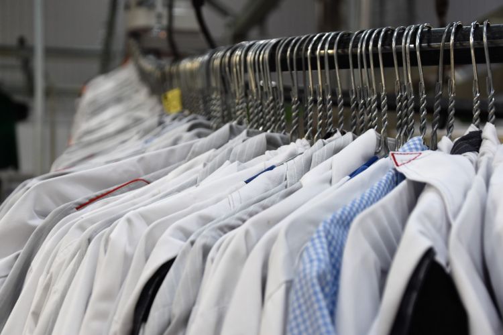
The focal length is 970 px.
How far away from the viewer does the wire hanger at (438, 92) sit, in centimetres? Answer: about 85.1 centimetres
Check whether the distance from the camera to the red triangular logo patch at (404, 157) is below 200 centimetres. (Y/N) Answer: Y
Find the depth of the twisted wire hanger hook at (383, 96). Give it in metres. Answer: about 0.887 metres
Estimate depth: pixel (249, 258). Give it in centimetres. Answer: about 71.4 centimetres
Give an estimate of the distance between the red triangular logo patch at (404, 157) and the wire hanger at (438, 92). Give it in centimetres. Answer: about 11.9 centimetres
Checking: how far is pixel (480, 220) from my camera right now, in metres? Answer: about 0.685 metres
